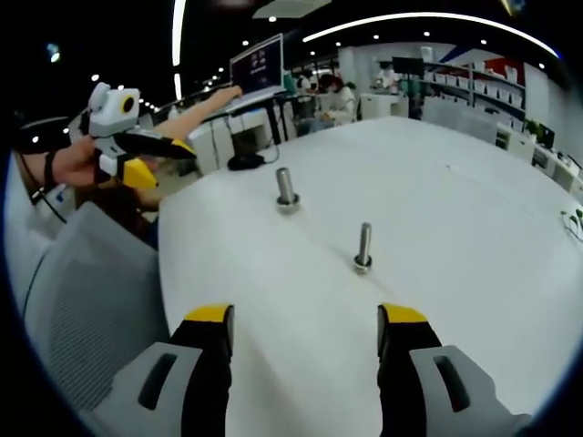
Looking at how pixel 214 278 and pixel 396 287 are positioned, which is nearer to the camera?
pixel 396 287

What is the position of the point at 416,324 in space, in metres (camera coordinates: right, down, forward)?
(0.057, 0.050, 0.071)

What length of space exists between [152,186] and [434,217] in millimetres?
362

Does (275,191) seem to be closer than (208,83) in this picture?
Yes

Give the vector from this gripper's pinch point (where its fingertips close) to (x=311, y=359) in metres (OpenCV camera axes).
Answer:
(0.006, 0.053, 0.006)

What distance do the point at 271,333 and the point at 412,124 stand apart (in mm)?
981

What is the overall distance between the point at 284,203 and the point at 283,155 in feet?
0.905

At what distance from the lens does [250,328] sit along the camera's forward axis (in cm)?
16.2

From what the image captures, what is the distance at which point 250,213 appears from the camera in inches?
12.42

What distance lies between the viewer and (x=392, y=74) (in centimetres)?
269.5

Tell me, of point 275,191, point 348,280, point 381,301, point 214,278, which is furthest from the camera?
point 275,191

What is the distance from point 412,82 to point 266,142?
281.2cm

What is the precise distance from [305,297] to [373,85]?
4959 mm

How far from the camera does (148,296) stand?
211 millimetres

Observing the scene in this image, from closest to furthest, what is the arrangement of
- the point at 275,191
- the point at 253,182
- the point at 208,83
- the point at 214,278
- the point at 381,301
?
1. the point at 381,301
2. the point at 214,278
3. the point at 275,191
4. the point at 253,182
5. the point at 208,83

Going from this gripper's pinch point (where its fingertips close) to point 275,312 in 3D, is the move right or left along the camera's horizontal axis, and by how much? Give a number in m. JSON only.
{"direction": "left", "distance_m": 0.027}

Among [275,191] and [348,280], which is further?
[275,191]

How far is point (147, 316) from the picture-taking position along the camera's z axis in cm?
18.1

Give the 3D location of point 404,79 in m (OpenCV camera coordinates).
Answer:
(2.045, -2.747, 2.541)

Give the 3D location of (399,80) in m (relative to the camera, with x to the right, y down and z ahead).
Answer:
(1.983, -2.790, 2.657)

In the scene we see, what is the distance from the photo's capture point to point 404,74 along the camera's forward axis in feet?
7.416

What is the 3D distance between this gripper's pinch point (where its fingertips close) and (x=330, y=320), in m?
0.049

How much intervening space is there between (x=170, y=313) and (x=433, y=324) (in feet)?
0.934

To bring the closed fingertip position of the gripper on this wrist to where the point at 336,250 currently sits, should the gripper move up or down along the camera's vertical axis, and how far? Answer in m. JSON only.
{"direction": "up", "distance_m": 0.028}

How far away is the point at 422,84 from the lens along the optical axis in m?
2.906

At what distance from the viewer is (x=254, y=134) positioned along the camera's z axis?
2148mm

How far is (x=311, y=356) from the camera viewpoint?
134 mm
